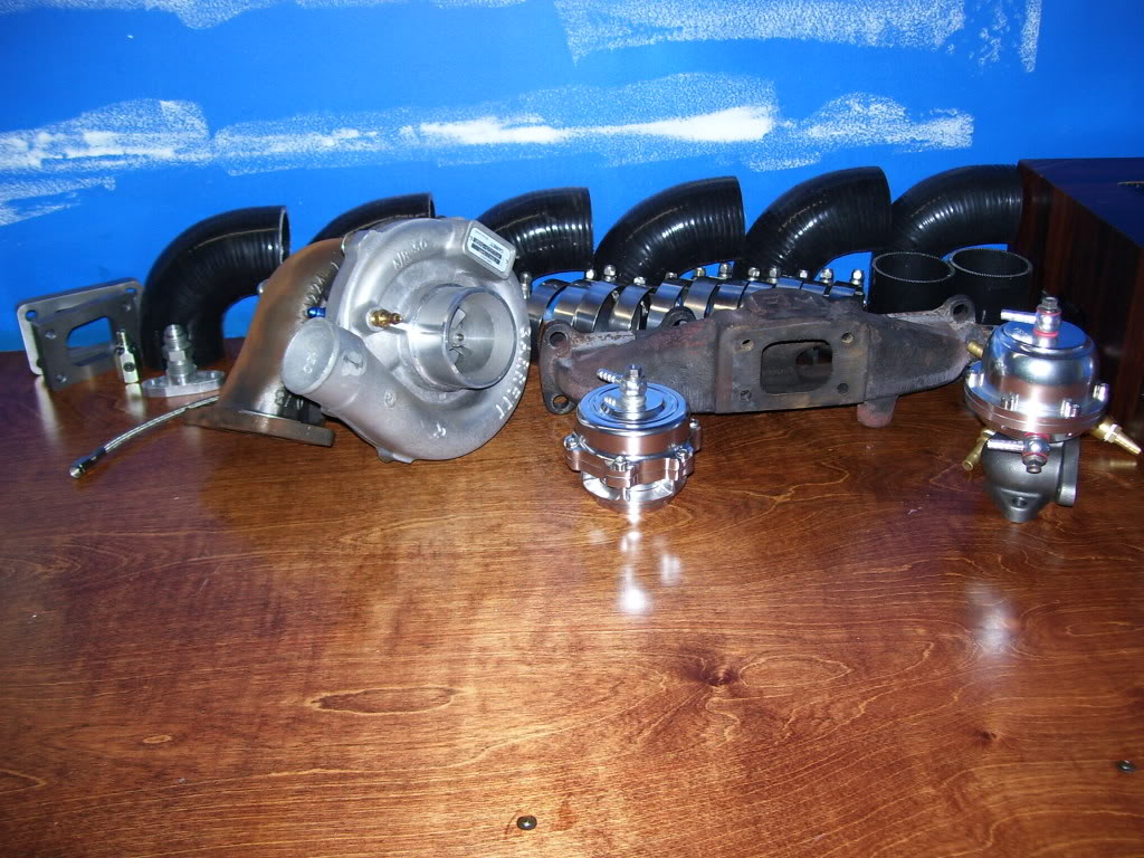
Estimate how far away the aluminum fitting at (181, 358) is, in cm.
101.7
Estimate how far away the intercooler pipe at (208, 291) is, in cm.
105.1
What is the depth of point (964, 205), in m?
1.14
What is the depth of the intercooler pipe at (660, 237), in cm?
111.5
